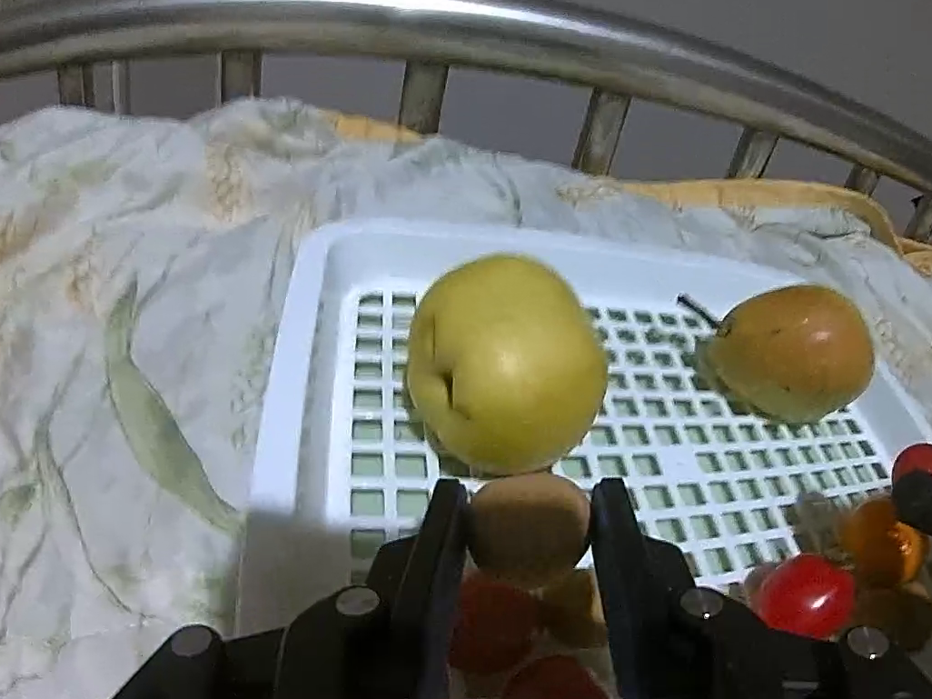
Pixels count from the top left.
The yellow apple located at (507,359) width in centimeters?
Around 6.2 cm, I'd say.

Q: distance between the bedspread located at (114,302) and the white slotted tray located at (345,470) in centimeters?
Approximately 15.0 cm.

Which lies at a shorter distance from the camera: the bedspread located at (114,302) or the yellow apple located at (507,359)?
That's the yellow apple.

